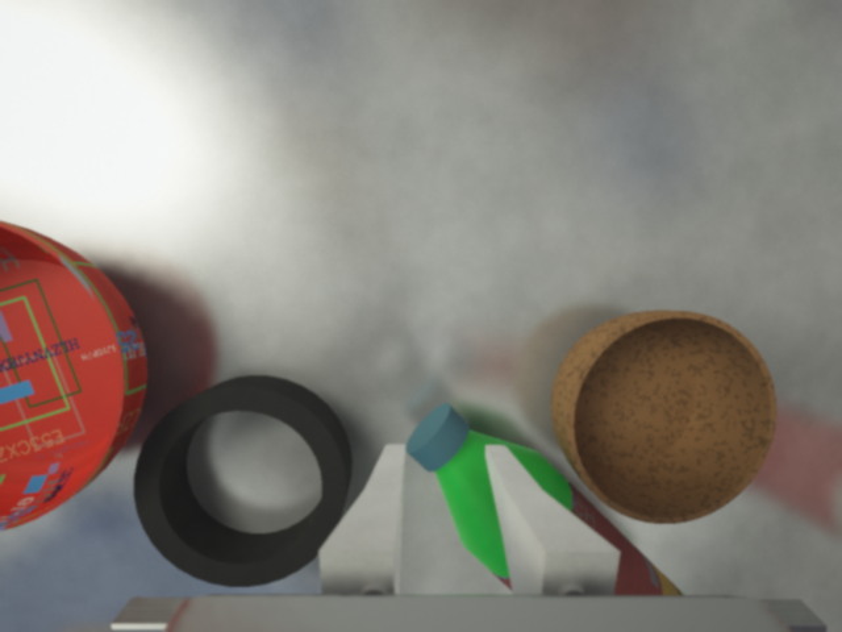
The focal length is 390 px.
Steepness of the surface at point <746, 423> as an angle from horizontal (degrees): 87
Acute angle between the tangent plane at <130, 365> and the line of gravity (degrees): 3
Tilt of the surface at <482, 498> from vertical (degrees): 64
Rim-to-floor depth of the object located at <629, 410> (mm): 36
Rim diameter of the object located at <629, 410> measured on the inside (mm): 94
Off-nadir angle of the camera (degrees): 5
